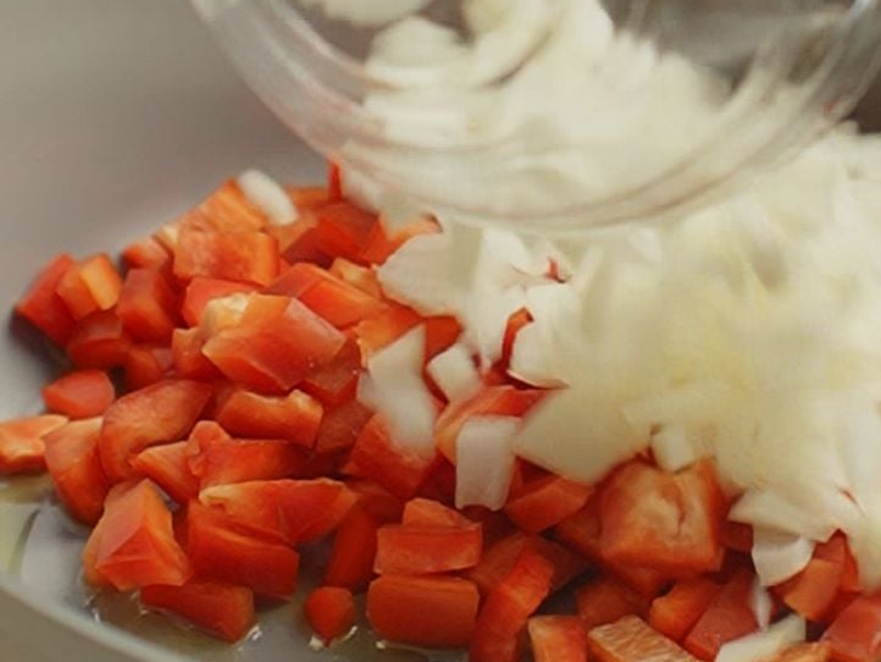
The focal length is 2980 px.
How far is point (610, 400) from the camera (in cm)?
41.7
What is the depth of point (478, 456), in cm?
41.9
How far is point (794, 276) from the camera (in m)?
0.428
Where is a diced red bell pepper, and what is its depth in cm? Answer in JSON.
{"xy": [282, 507], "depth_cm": 41.7}
